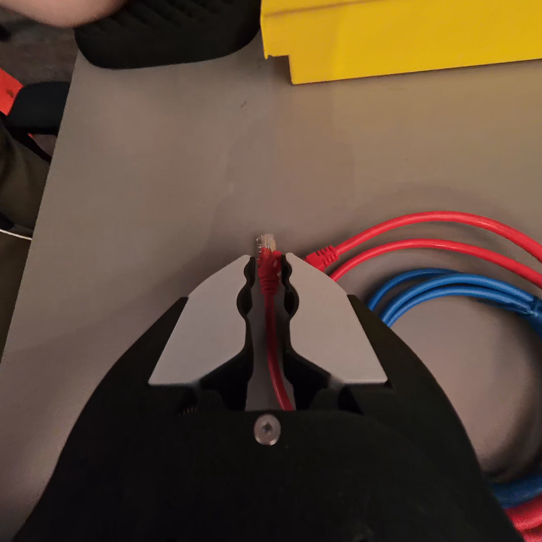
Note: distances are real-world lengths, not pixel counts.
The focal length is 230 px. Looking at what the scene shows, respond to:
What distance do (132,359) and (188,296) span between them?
3.2 cm

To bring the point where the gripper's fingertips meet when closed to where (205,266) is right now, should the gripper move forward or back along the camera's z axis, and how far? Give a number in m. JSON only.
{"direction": "forward", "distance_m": 0.019}

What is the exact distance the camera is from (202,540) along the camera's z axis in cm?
3.7

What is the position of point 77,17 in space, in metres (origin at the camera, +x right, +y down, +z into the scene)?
(-0.174, -0.227, 0.204)

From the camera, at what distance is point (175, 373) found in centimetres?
6.6

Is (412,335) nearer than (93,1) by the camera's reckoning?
Yes

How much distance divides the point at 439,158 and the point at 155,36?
0.860 feet

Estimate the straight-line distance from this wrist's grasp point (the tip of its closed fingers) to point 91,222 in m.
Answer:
0.152

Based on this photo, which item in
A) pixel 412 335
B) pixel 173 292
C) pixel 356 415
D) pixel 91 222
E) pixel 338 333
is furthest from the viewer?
pixel 91 222

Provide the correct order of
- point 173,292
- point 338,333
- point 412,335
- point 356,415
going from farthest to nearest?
point 173,292 → point 412,335 → point 338,333 → point 356,415

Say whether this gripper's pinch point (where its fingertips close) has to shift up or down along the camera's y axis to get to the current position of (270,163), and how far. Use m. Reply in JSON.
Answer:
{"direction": "up", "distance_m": 0.077}

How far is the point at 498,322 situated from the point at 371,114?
168 mm

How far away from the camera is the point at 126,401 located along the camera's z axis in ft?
0.194

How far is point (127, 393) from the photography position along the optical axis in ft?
0.199

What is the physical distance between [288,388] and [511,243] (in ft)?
0.546

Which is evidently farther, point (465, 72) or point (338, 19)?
point (465, 72)

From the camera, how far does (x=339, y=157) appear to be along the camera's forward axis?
172 mm

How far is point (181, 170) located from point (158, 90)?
0.092 meters

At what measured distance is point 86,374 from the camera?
15.5cm

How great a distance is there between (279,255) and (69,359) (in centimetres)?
16.3

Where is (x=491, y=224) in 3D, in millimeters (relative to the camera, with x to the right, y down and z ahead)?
(130, -28, 134)

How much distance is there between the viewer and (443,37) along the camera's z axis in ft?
0.505

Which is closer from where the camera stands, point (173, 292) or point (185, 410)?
point (185, 410)

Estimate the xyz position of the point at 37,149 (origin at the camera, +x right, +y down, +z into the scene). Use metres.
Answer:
(-0.479, -0.249, 0.467)

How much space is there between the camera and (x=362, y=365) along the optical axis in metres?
0.068

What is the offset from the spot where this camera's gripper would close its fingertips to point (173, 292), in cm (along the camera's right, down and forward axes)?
(-6.8, 2.2, 1.7)

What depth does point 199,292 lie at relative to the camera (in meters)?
0.098
